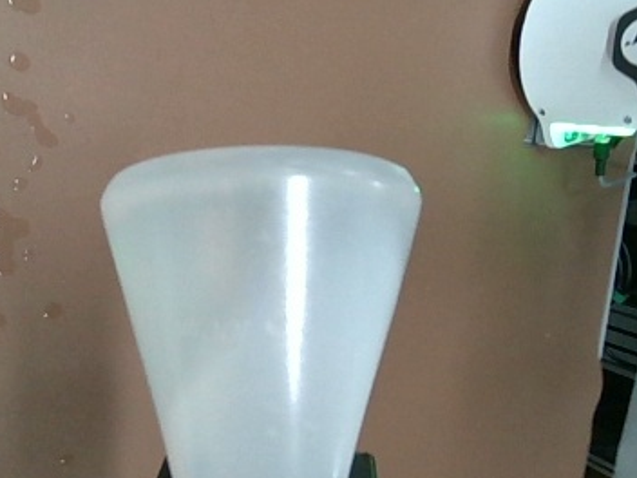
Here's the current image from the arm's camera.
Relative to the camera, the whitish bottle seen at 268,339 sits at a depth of 0.115 meters.
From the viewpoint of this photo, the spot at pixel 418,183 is 0.596 meters away.
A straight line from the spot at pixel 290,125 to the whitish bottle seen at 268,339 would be 0.400 meters long.
